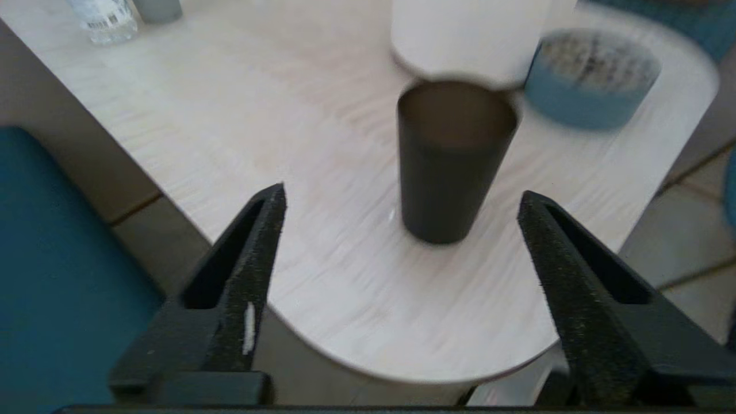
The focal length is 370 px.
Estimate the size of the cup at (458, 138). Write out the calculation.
Actual size ≈ 12.2 cm
Edges: (456, 81), (462, 239)
Apparent size = √((462 - 456)² + (239 - 81)²) = 158 px
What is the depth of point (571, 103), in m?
0.380
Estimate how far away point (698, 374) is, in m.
0.063
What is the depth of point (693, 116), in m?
0.426
